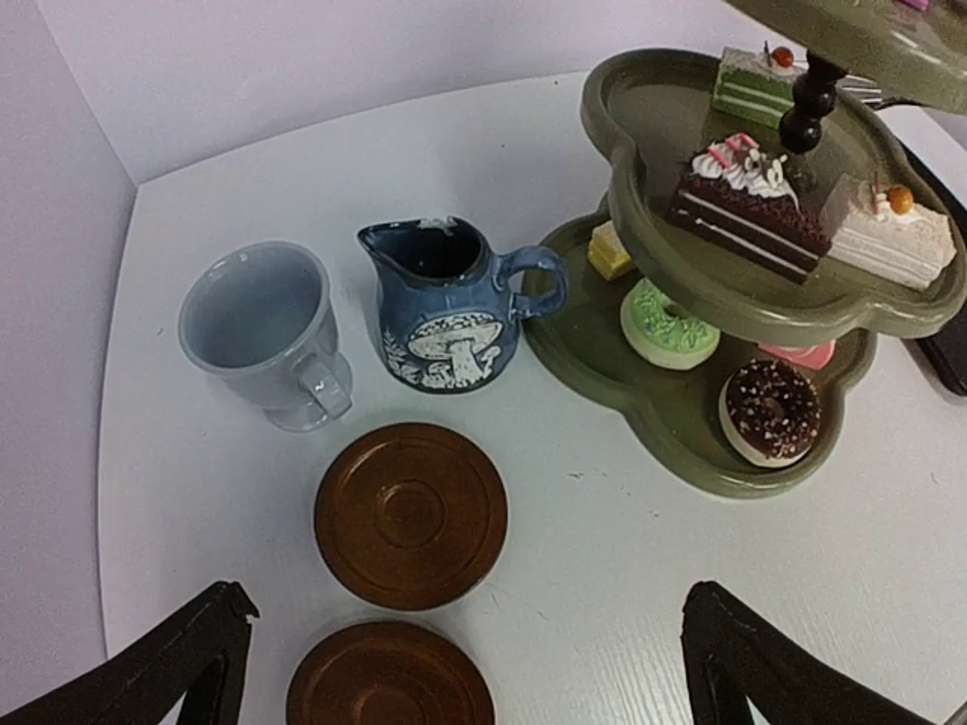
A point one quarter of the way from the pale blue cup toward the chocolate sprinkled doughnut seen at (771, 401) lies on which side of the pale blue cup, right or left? right
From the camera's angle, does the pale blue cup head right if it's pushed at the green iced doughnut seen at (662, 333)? yes
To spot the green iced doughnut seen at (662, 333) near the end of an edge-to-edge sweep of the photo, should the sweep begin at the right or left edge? left
